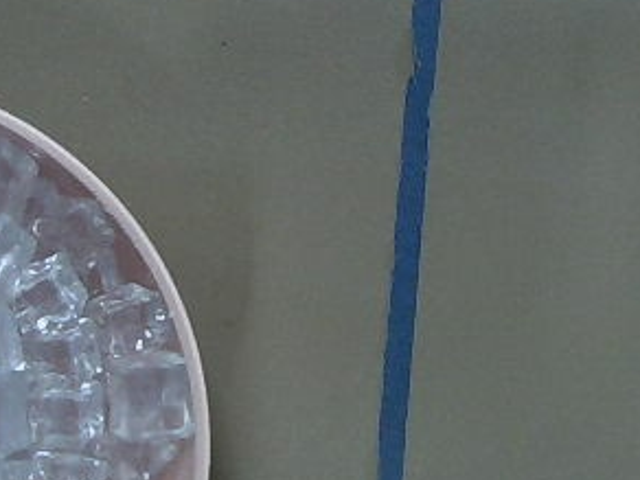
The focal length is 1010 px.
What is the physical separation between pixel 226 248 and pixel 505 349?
0.107 meters

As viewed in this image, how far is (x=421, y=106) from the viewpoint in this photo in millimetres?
363

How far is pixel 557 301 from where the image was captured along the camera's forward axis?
1.193ft

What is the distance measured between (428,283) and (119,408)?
117 mm

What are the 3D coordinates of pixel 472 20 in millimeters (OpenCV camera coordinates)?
(55, -79, 360)

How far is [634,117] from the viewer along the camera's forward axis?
359mm

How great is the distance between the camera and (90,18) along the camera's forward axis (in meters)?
0.367

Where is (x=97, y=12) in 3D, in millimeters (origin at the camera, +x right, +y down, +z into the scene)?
(-80, -82, 367)

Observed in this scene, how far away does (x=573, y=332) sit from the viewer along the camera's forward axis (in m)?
0.364

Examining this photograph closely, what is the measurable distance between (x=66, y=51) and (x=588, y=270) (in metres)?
0.204

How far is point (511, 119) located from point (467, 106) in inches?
0.65

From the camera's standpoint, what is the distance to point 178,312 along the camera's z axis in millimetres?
278

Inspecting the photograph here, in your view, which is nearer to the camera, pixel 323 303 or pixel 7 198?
pixel 7 198

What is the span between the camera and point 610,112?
0.359 metres

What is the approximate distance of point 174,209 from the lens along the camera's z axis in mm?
369

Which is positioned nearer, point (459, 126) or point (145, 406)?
point (145, 406)

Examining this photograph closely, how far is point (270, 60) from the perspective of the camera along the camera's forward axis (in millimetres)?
365

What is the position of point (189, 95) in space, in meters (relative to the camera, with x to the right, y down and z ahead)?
(-0.047, -0.052, 0.367)

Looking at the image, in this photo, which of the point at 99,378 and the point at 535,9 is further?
the point at 535,9

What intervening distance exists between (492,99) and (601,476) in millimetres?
142

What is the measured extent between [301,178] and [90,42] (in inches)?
3.56
